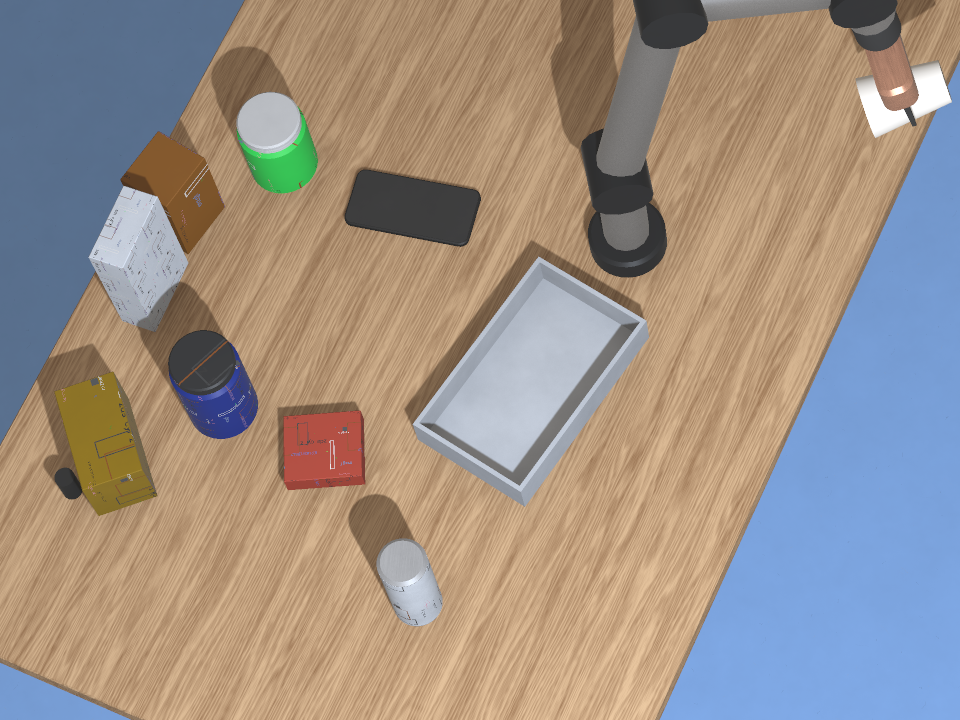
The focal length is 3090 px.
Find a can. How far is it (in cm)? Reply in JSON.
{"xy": [409, 582], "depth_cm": 316.2}
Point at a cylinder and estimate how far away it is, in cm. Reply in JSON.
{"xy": [68, 483], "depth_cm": 335.1}
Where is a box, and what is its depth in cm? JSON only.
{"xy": [139, 258], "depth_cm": 334.1}
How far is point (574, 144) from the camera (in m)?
3.492
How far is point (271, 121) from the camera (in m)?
3.420
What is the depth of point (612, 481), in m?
3.323
